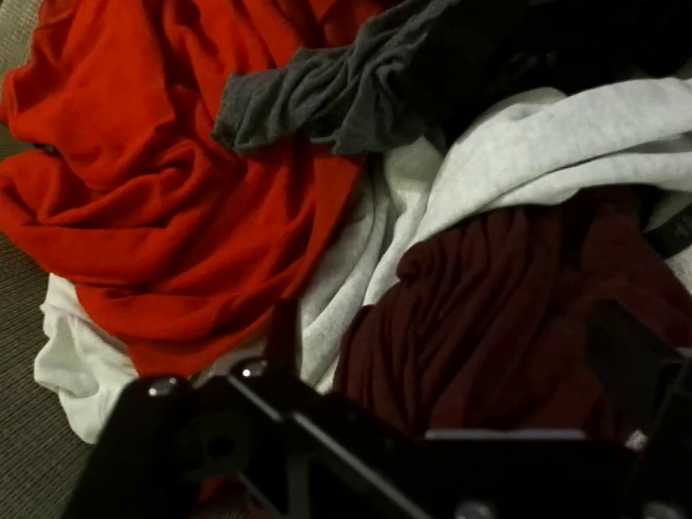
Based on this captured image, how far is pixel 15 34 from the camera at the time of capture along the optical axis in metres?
0.620

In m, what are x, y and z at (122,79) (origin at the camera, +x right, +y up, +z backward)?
(-0.167, 0.135, -0.396)

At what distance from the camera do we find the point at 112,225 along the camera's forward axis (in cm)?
38.3

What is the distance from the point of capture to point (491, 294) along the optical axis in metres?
0.229

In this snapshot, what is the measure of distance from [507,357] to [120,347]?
26.2 cm

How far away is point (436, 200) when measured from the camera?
271 millimetres

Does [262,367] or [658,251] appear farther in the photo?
[658,251]

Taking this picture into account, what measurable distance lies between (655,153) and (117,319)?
0.324 meters

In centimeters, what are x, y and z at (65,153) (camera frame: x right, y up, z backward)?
(-20.7, 7.8, -38.9)

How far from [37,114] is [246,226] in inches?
7.97

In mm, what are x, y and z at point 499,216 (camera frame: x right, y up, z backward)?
(71, 20, -245)

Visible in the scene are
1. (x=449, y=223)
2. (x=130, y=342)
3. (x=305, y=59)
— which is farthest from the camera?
(x=130, y=342)

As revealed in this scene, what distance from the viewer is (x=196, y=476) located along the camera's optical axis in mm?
114

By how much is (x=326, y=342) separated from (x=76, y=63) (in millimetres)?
317

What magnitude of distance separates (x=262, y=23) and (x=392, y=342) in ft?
0.718

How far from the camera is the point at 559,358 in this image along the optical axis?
8.90 inches

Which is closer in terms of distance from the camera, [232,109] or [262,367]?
[262,367]

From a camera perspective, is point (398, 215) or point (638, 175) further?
point (398, 215)

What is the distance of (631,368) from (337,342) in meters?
0.183

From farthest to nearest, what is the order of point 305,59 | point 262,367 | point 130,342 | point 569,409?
point 130,342 → point 305,59 → point 569,409 → point 262,367

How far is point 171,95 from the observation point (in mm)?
382

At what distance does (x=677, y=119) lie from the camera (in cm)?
23.7

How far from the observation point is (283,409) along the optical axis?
9.5 cm
